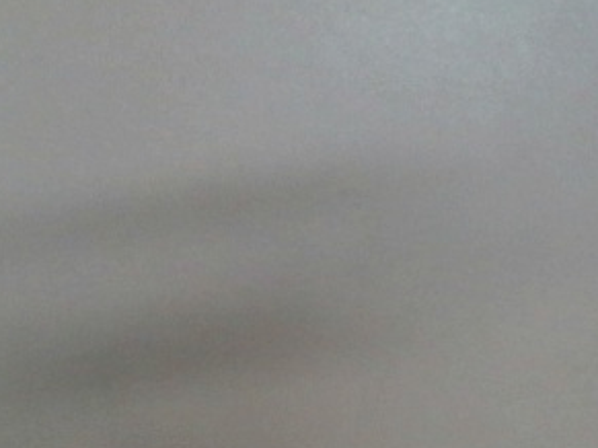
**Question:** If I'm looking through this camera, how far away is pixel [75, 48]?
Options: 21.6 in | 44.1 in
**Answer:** 21.6 in

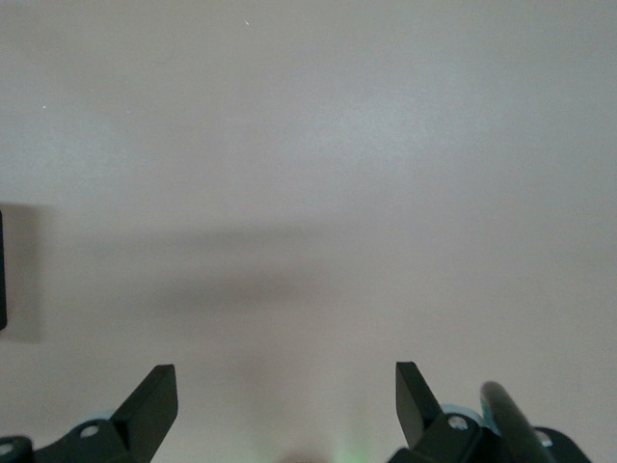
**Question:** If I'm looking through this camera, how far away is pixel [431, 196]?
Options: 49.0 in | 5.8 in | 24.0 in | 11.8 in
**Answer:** 24.0 in

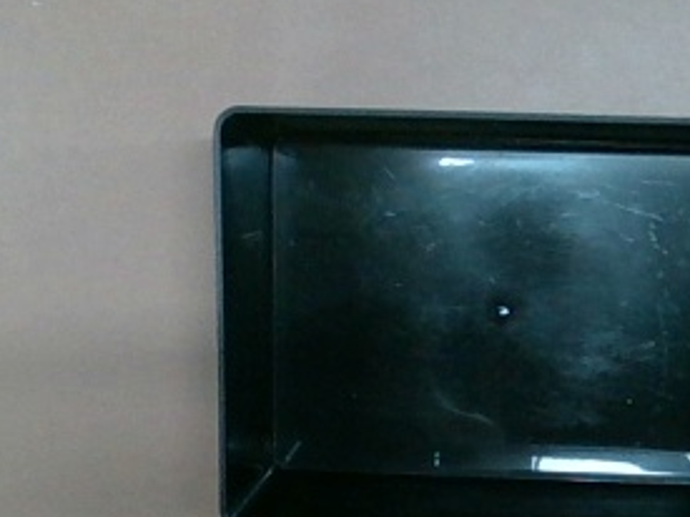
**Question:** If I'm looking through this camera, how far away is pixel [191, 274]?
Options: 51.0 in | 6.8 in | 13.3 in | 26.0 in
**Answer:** 26.0 in

